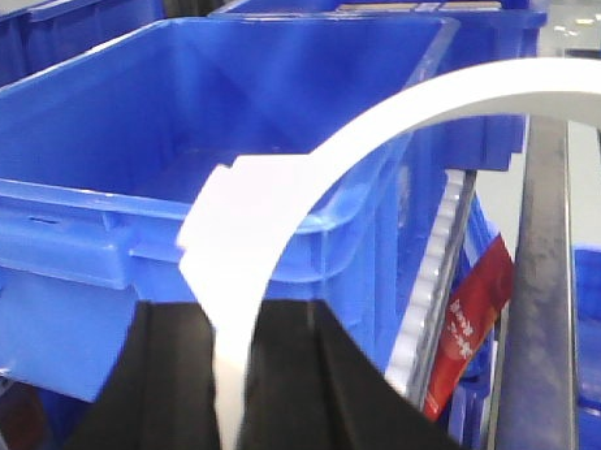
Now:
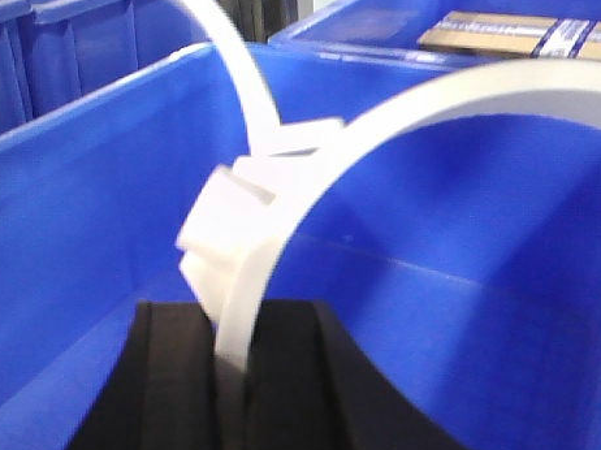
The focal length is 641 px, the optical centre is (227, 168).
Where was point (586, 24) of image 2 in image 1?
[441, 2]
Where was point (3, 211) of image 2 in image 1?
[53, 115]
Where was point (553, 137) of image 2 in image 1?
[394, 54]
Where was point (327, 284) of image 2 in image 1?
hidden
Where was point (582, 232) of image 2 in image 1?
hidden
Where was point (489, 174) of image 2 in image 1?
[360, 85]
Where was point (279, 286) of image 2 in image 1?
hidden
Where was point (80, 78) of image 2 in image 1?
hidden
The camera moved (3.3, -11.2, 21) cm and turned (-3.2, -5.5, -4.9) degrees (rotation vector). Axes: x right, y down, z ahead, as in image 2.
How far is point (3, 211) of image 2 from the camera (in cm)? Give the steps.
Match in image 1: (53, 115)
Lens distortion: small
Corrected for the turn = (53, 115) rotated by (3.2, 5.5, 4.9) degrees = (123, 68)
Parallax in y = 68 - 211 = -143 px
Pixels from centre = 68 - 168 = -100 px
Depth = (focal length * move down - pixels from centre * move ahead) / parallax = (641 * (-11.2) - (-100) * 21) / (-143) = (-7179.2 - (-2100)) / (-143) = -5079.2 / (-143) = 35.5 cm
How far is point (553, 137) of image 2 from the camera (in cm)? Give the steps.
Match in image 1: (394, 54)
Lens distortion: small
Corrected for the turn = (394, 54) rotated by (3.2, 5.5, 4.9) degrees = (475, 31)
Parallax in y = 31 - 137 = -106 px
Pixels from centre = 31 - 168 = -137 px
Depth = (focal length * move down - pixels from centre * move ahead) / parallax = (641 * (-11.2) - (-137) * 21) / (-106) = (-7179.2 - (-2877)) / (-106) = -4302.2 / (-106) = 40.6 cm
